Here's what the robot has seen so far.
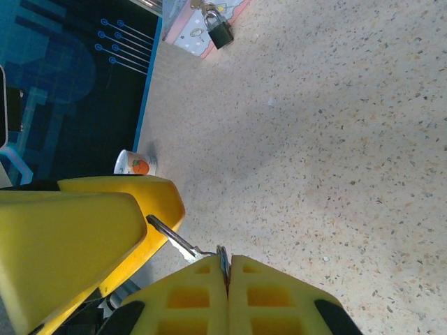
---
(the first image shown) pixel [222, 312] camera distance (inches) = 2.4
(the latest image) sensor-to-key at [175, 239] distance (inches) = 4.4
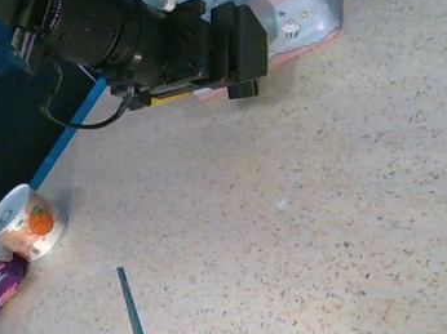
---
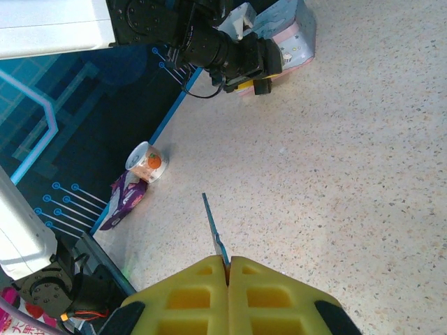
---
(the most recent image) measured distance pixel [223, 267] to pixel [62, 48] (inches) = 12.6
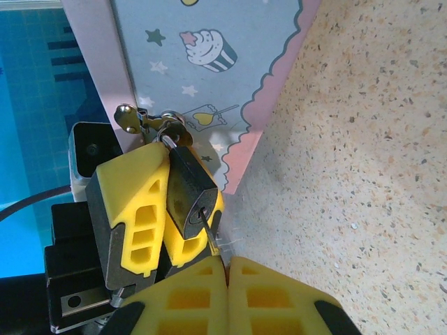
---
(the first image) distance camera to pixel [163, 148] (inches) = 21.0
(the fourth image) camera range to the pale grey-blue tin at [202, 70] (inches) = 4.1
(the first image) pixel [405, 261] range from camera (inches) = 6.7
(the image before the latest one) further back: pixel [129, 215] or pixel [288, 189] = pixel [129, 215]
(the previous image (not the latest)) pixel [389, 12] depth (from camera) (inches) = 16.0
